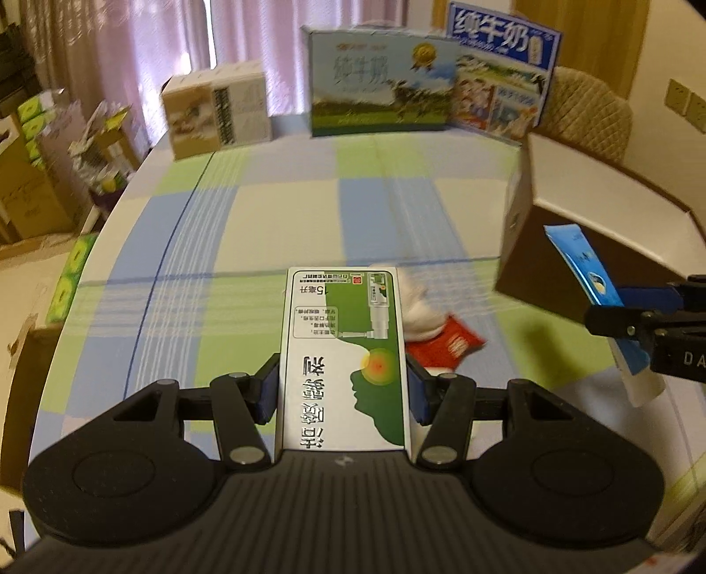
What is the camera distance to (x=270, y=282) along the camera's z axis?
34.0 centimetres

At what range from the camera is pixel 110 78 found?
103.6cm

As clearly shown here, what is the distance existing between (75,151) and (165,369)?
38.38 inches

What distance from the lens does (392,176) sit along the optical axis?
480 millimetres

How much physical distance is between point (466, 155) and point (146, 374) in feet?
1.93

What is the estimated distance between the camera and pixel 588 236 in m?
0.24

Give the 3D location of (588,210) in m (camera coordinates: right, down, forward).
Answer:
(0.232, -0.067, 0.247)

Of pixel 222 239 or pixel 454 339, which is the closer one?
pixel 454 339

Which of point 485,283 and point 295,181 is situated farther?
point 295,181

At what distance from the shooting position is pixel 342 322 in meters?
0.14

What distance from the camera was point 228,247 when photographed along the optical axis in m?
0.37

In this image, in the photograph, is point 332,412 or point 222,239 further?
point 222,239

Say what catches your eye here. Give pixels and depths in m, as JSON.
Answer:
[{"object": "green-and-white medicine box", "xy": [344, 353], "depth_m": 0.135}, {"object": "green-and-blue milk carton", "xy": [380, 80], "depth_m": 0.496}, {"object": "beige carton", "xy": [216, 111], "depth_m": 0.468}, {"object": "blue milk carton", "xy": [503, 71], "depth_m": 0.498}]

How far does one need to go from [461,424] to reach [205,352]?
264 millimetres

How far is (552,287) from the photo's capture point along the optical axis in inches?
11.60

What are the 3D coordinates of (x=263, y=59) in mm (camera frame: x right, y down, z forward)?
(-363, -985, 1198)

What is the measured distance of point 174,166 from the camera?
49.7cm

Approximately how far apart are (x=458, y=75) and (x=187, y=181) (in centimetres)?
55.4
